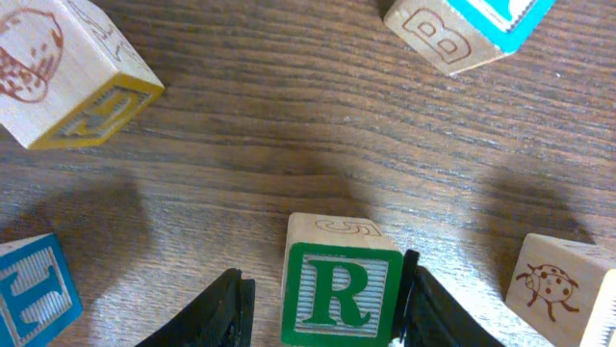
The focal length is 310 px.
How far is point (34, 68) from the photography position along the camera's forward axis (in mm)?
72

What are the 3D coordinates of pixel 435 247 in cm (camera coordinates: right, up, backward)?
(4.8, -2.7, -11.5)

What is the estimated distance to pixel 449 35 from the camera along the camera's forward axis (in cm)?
8.5

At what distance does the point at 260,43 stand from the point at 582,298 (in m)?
0.125

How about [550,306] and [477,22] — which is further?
[550,306]

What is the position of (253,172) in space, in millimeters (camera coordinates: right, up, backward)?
(-18, 0, -108)

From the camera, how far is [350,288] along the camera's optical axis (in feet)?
0.262

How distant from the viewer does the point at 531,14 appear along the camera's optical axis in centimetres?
7.5

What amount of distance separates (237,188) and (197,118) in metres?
0.027

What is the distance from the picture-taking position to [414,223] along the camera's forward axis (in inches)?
4.46

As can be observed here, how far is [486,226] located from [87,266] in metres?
0.145

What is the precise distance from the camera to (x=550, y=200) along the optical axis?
0.115m

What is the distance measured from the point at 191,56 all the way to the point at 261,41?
0.077ft

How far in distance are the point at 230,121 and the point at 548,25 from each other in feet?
0.375

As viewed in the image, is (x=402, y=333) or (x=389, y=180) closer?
(x=402, y=333)

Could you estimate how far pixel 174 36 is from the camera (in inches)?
3.98

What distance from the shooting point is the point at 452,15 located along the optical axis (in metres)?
0.077

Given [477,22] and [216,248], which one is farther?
[216,248]

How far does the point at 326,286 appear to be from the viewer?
8.0 centimetres

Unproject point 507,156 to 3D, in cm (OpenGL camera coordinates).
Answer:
(7.3, 0.6, -11.2)

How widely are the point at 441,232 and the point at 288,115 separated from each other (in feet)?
0.230
